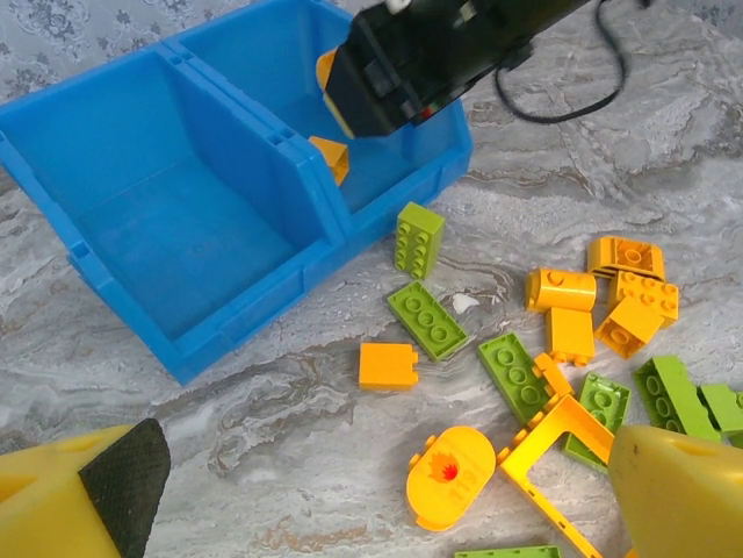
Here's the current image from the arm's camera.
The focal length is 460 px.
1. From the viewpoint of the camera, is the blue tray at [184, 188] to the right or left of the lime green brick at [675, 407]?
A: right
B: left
B
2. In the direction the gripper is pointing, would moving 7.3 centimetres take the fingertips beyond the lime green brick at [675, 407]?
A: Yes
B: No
B
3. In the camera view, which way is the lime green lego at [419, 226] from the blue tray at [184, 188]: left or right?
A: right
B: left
A
